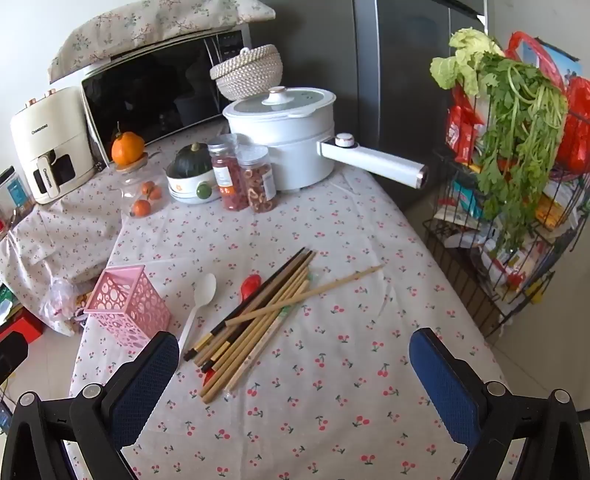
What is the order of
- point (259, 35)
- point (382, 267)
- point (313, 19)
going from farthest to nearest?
point (259, 35) → point (313, 19) → point (382, 267)

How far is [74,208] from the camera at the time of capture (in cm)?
57.5

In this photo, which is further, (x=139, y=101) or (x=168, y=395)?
(x=139, y=101)

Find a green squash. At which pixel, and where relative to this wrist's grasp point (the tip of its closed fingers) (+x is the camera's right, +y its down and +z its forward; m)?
(192, 173), offset (-0.225, -0.198, 0.415)

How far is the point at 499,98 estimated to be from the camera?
210mm

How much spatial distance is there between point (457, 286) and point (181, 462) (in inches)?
23.99

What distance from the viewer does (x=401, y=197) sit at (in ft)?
2.971

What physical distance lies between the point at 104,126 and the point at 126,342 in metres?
0.531

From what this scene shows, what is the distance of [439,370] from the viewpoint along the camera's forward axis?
0.079 meters

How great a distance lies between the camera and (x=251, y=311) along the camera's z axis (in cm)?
36.3

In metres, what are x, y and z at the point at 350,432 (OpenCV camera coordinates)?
(0.056, 0.191, 0.232)

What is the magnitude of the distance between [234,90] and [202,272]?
0.411 meters

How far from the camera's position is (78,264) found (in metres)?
0.615

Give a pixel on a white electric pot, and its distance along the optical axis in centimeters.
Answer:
(284, 136), 47.0 centimeters

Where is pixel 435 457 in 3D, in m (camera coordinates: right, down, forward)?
(0.143, 0.215, 0.190)

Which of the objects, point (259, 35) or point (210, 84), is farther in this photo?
point (259, 35)

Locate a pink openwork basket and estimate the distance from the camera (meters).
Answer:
(129, 306), 0.271 meters

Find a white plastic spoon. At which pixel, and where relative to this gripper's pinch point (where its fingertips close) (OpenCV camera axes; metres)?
[199, 302], offset (-0.146, 0.045, 0.257)

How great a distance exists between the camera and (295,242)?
1.522ft

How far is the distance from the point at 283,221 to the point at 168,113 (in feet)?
1.485

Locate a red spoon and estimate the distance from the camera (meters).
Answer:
[252,285], 0.399 meters

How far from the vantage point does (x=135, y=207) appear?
556mm
